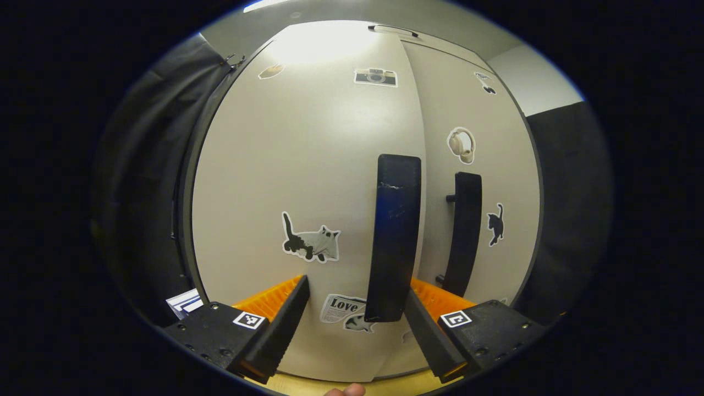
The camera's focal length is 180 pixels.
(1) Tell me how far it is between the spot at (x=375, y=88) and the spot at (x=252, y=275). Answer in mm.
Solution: 274 mm
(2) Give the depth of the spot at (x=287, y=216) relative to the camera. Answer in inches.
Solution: 6.0 in.
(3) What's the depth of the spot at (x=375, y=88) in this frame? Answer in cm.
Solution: Roughly 16.7 cm from the viewpoint.
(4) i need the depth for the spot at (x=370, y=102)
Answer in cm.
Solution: Approximately 16.4 cm.
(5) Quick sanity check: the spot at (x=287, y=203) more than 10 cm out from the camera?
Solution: Yes
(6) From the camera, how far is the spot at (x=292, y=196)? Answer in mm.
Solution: 155 mm or so.
